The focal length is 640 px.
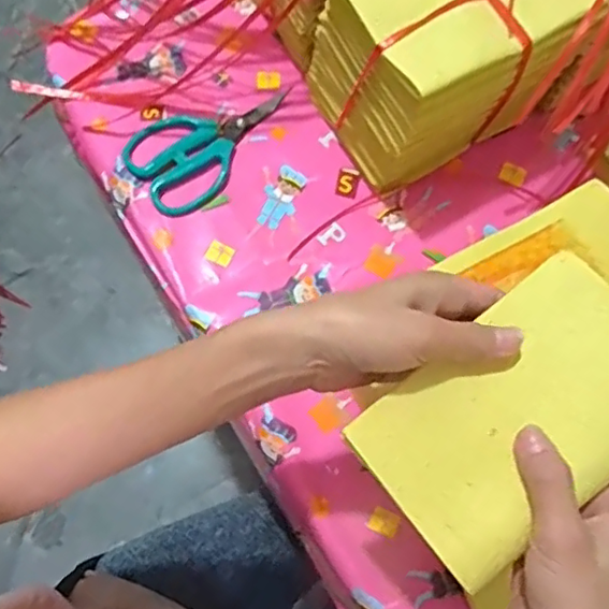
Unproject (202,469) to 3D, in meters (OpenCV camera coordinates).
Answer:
(-0.199, 0.323, 1.206)

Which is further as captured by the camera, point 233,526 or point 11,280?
point 11,280

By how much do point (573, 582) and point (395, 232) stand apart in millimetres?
317

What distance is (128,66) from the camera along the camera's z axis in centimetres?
57.6

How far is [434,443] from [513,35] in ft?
0.943

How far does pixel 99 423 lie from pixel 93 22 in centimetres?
40.5

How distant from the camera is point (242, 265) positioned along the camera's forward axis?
52.5 cm

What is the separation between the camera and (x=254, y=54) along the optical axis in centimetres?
59.1

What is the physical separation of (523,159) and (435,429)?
1.076ft

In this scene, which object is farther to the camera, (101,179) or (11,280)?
(11,280)

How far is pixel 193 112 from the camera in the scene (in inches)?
22.24

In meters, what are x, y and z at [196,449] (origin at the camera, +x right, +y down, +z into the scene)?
(-0.213, 0.285, 1.216)

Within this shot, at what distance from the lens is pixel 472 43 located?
452 millimetres

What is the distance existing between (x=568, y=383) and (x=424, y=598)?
0.204m

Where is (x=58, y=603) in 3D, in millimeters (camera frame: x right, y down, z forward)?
(-151, 183, 367)

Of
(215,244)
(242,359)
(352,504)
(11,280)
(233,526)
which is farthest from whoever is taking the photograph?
(11,280)

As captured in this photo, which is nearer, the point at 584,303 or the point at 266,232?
the point at 584,303

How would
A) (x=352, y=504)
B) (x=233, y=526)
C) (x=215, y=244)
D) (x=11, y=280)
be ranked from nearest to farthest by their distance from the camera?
(x=352, y=504) → (x=215, y=244) → (x=233, y=526) → (x=11, y=280)

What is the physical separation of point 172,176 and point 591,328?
346 millimetres

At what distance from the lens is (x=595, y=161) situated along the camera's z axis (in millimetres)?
563

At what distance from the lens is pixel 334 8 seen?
483mm

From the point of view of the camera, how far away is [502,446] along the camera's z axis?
33.8cm

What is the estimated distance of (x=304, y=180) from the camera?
0.558m
